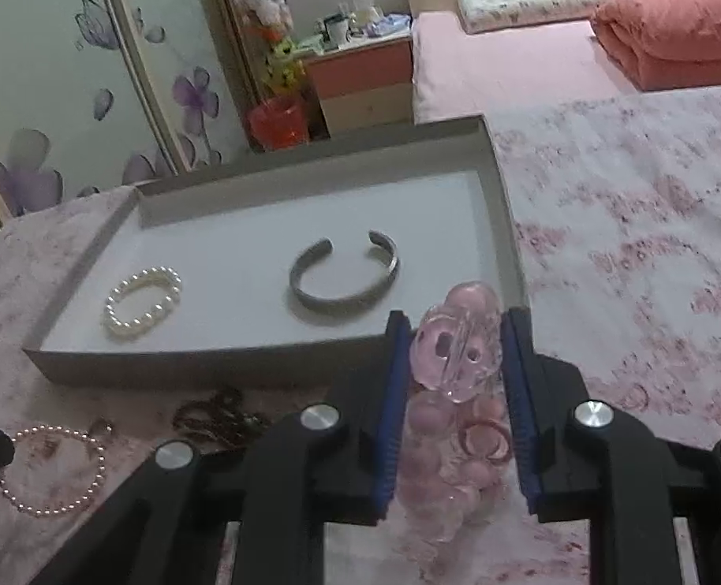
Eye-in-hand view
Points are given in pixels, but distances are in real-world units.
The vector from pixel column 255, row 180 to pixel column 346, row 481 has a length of 35.5 centimetres.
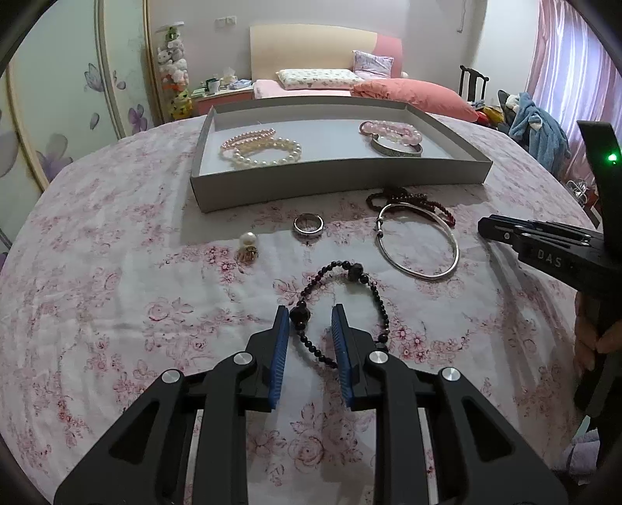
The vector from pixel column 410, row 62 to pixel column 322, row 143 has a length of 269.3 centimetres.
